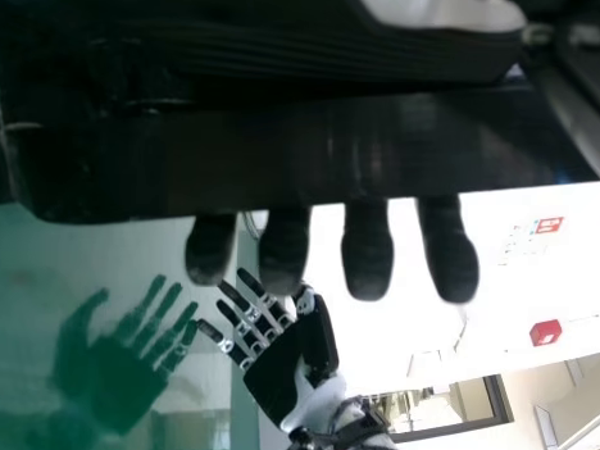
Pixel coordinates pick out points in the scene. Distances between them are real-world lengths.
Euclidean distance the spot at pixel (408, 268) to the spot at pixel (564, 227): 0.374 meters
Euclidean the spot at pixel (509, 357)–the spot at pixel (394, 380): 0.342 meters
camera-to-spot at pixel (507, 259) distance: 1.098 meters
